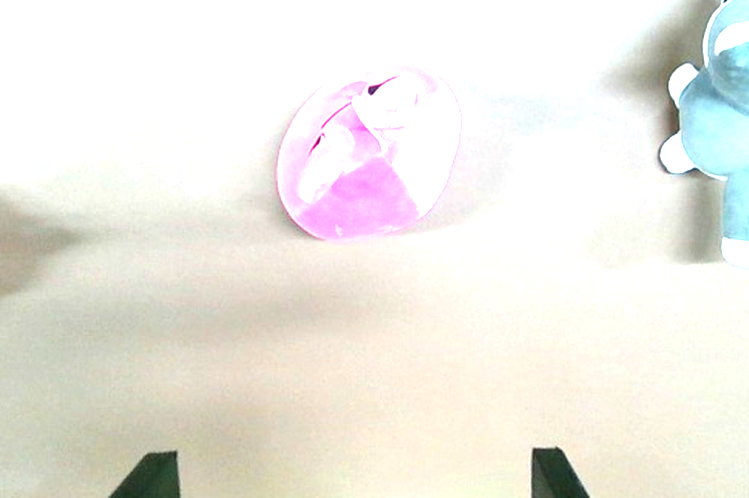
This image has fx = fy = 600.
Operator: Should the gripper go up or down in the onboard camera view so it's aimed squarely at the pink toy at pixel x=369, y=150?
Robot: up
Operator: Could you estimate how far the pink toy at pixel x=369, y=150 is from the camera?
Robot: 48.7 centimeters
